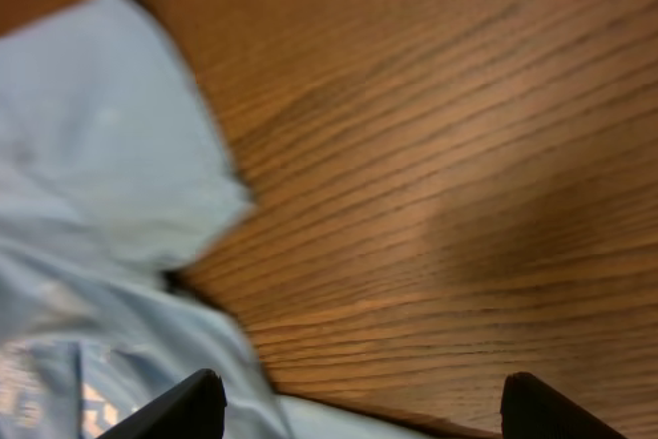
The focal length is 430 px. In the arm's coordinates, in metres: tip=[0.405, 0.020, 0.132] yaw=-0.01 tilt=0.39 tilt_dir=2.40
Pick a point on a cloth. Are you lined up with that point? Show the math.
Cloth: at (92, 192)
Going straight down, the gripper lands at: (440, 259)
Gap right in the picture ≈ -0.237 m
Gap up in the picture ≈ 0.030 m
Picture right, in the arm's axes = (cos(yaw), sin(yaw)) = (cos(-0.01), sin(-0.01)) = (1.000, -0.010)
Picture up, in the arm's axes = (-sin(yaw), cos(yaw)) = (0.010, 1.000)
Move = gap right × picture right + gap up × picture up = -0.237 × (1.000, -0.010) + 0.030 × (0.010, 1.000) = (-0.237, 0.032) m
New position = tip + move = (0.405, 0.020) + (-0.237, 0.032) = (0.168, 0.052) m
Distance to move = √((-0.237)² + 0.032²) = 0.239 m
Lined up (within 0.02 m)? 0.239 ≥ 0.02, so no
